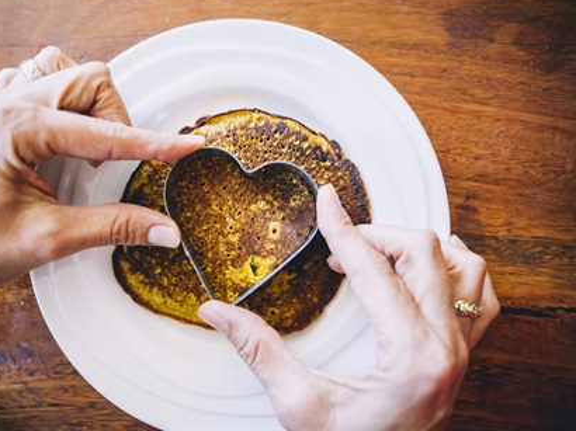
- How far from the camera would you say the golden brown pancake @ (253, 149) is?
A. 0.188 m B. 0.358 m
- B.
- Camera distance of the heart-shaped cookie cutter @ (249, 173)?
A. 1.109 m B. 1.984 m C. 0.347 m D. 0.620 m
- C.
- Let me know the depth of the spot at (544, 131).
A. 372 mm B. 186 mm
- A.
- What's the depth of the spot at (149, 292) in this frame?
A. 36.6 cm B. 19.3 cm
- A.
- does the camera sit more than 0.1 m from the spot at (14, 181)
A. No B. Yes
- B.
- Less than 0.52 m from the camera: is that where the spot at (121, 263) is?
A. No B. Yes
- B.
